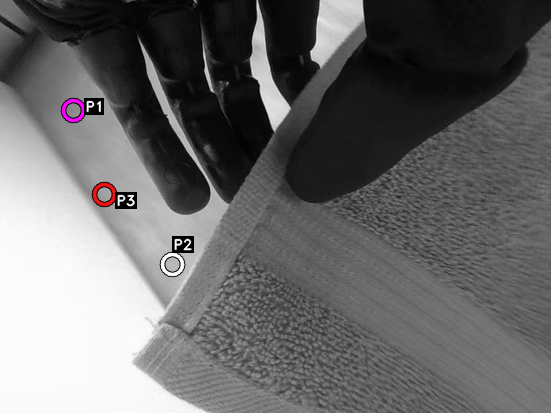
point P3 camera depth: 37.2 inches
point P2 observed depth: 35.3 inches
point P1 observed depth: 39.0 inches
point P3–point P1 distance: 11.0 inches
